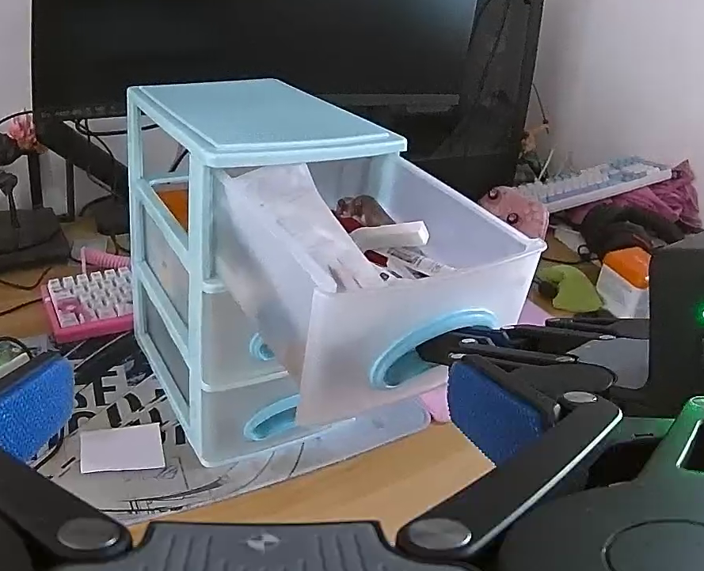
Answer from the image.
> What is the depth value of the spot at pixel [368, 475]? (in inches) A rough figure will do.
I'd estimate 22 in.
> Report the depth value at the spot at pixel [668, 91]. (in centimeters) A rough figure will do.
Roughly 110 cm from the viewpoint.
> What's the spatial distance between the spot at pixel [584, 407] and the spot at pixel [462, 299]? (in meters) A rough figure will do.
It comes to 0.23 m.
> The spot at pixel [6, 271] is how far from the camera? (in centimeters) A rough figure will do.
I'd say 74 cm.
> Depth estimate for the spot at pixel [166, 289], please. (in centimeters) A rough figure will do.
It's about 53 cm away.
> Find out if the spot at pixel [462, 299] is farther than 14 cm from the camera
yes
